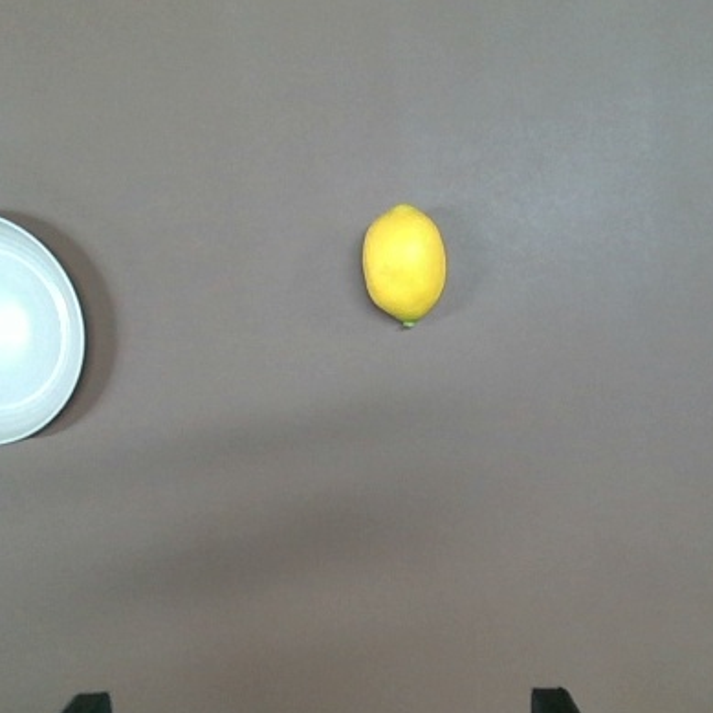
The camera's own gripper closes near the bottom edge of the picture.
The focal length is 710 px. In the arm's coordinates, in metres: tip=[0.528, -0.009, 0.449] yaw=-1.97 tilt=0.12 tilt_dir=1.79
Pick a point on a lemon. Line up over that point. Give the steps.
Lemon: at (405, 263)
Spot straight below the gripper: (405, 413)
Gap right in the picture ≈ 0.003 m
Gap up in the picture ≈ 0.121 m
Picture right, in the arm's axes = (cos(yaw), sin(yaw)) = (cos(-1.97), sin(-1.97)) = (-0.389, -0.921)
Picture up, in the arm's axes = (-sin(yaw), cos(yaw)) = (0.921, -0.389)
Move = gap right × picture right + gap up × picture up = 0.003 × (-0.389, -0.921) + 0.121 × (0.921, -0.389) = (0.110, -0.050) m
Goal = tip + move = (0.528, -0.009) + (0.110, -0.050) = (0.638, -0.059) m
Distance to move = √(0.110² + (-0.050)²) = 0.121 m
Lined up to begin with (within 0.02 m)? 0.121 ≥ 0.02, so no
